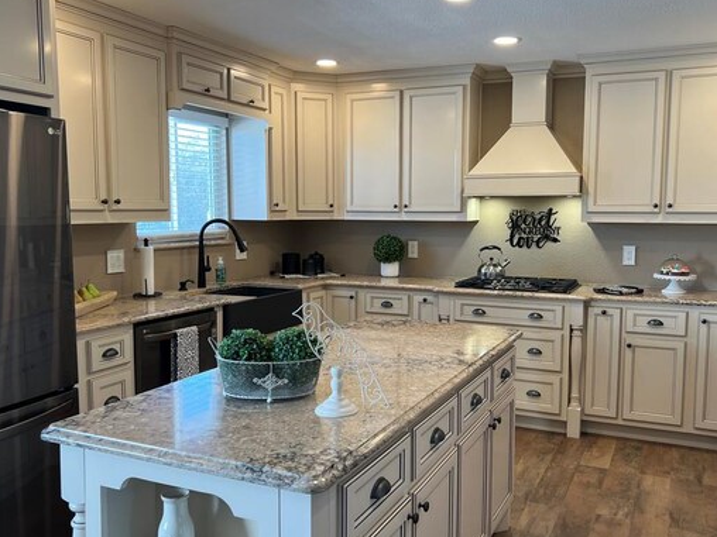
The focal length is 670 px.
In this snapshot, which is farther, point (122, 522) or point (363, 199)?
point (363, 199)

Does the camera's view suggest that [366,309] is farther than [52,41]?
Yes

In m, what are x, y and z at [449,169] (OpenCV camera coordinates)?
(0.64, -0.70, 4.68)

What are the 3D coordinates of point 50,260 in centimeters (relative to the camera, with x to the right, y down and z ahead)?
(-116, -3, 254)

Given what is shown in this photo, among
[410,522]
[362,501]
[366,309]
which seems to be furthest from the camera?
[366,309]

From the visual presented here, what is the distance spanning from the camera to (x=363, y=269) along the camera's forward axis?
17.6 feet

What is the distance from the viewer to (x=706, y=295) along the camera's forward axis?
403cm

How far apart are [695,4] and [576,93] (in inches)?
54.4

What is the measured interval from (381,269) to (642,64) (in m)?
2.31

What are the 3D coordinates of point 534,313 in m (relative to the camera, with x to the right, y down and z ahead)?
(1.10, 0.28, 4.13)

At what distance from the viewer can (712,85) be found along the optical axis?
3.92m

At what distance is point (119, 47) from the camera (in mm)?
3433

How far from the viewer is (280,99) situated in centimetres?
477

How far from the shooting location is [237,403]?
5.83ft

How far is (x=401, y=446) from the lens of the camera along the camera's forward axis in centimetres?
173

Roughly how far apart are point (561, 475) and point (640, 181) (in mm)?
1902

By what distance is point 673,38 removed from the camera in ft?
12.4

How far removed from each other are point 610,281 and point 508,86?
156cm

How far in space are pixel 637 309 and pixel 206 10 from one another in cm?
294

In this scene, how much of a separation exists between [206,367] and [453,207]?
81.6 inches

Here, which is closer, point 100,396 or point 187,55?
point 100,396

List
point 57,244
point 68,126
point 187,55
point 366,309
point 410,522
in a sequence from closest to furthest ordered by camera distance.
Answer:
point 410,522, point 57,244, point 68,126, point 187,55, point 366,309

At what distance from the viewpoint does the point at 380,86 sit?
483 centimetres
